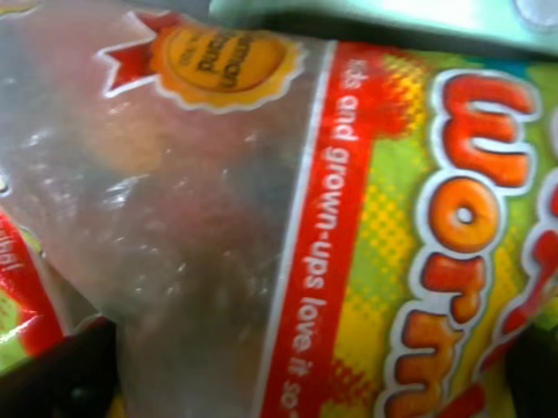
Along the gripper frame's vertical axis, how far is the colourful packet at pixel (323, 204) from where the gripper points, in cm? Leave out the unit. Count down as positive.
-4.4
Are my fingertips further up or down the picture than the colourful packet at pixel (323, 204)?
down
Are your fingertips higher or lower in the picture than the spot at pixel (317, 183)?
lower
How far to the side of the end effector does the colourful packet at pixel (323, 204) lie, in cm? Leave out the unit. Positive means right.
+0.3
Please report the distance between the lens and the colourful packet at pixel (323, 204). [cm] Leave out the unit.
6.5
